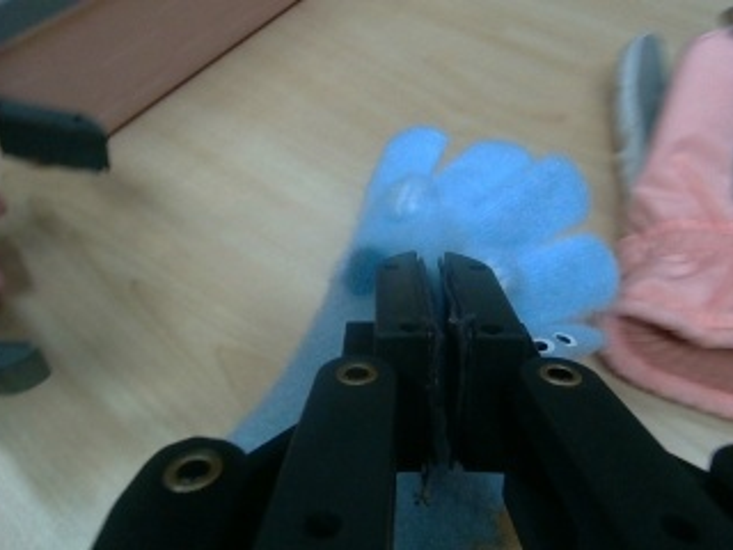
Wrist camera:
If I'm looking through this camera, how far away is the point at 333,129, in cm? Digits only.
29.2
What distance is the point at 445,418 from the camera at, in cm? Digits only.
8.2
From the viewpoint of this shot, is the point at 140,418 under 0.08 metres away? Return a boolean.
false
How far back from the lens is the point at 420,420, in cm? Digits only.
7.7
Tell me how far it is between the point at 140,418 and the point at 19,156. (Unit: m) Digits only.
0.117
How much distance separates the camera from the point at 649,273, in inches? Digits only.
7.2
